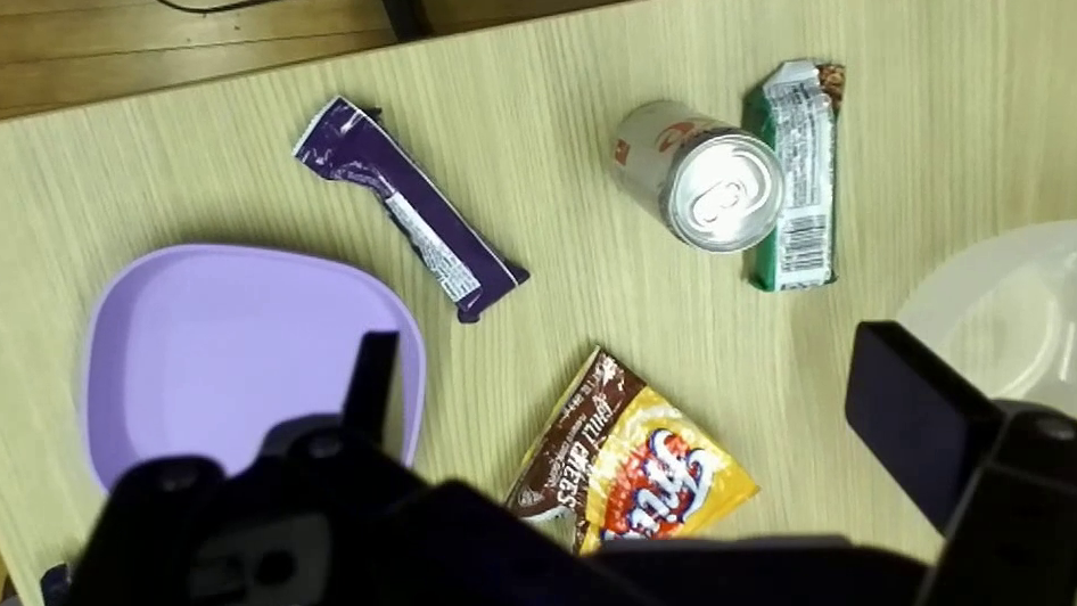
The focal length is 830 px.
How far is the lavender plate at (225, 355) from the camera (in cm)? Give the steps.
Physical size ≈ 18.6 cm
Edge pixels: (82, 374), (423, 343)
Size in pixels = √((423 − 82)² + (374 − 343)²) = 342 px
Distance from the camera = focal length × physical size / size in pixels = 830 × 18.6 / 342 = 45.1 cm
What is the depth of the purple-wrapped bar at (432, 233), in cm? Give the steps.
Physical size ≈ 14.1 cm
Edge pixels: (314, 117), (499, 299)
Size in pixels = √((499 − 314)² + (299 − 117)²) = 260 px
Distance from the camera = focal length × physical size / size in pixels = 830 × 14.1 / 260 = 45.0 cm
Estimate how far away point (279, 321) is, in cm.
47.8
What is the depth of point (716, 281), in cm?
49.3
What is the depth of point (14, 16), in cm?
109.3
